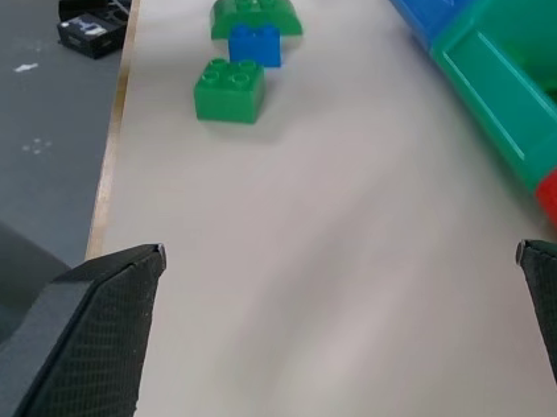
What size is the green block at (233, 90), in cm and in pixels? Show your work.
Actual span ~ 3.6 cm
Opposite edges: (194, 87), (263, 93)
Span in the image = sqrt((263 - 194)**2 + (93 - 87)**2) = 69 px
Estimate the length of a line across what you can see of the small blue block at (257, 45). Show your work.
Actual span ~ 3.1 cm
Opposite edges: (228, 44), (280, 46)
Span in the image = sqrt((280 - 228)**2 + (46 - 44)**2) = 52 px
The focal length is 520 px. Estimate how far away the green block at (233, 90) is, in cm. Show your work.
Depth = focal length * actual span / span in the image = 520 * 3.6 / 69 = 27.1 cm
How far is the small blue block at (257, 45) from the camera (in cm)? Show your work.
Depth = focal length * actual span / span in the image = 520 * 3.1 / 52 = 31.0 cm
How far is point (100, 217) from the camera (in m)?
0.228
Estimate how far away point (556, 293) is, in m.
0.089
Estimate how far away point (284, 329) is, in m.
0.190
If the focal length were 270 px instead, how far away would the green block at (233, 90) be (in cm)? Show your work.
Depth = focal length * actual span / span in the image = 270 * 3.6 / 69 = 14.1 cm
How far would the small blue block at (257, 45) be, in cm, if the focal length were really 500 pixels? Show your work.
Depth = focal length * actual span / span in the image = 500 * 3.1 / 52 = 29.8 cm
